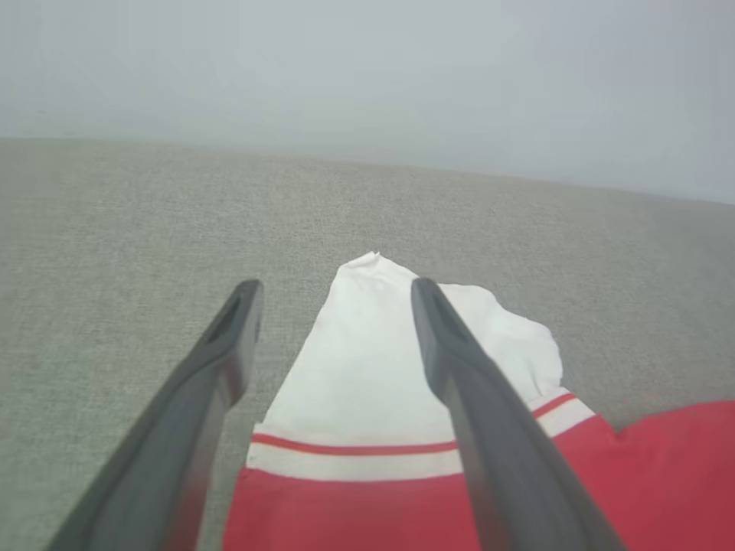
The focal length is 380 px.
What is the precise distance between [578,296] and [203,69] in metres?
0.441

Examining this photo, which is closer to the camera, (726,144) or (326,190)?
(326,190)

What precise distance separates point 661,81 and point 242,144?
553 millimetres

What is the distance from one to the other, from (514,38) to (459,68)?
0.218 ft

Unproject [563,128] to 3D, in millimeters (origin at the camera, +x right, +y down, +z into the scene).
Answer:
(269, -203, 521)

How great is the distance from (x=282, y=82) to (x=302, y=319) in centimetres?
33.3

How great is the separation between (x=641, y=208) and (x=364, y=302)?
0.337 meters

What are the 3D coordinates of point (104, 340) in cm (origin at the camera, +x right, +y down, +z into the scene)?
(-13.8, 3.4, 19.1)

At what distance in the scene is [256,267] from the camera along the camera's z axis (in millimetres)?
242

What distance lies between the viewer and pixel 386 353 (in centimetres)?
21.6

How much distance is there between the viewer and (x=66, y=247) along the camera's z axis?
226 millimetres

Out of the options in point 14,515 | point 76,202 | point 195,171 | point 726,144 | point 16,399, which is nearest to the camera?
point 14,515

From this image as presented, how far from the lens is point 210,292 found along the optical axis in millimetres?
223

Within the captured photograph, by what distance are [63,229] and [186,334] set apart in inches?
4.86

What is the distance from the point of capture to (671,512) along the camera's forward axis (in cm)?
18.9

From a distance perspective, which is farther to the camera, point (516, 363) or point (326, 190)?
point (326, 190)

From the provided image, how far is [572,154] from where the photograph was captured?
0.553 meters

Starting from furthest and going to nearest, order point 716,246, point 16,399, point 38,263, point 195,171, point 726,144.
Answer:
point 726,144 → point 716,246 → point 195,171 → point 38,263 → point 16,399

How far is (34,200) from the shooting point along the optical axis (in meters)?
0.248

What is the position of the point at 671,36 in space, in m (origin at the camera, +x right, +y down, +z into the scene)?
(0.363, -0.286, 0.438)

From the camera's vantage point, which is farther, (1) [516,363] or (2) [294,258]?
(2) [294,258]

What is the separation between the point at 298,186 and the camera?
0.315 metres

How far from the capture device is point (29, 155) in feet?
0.932
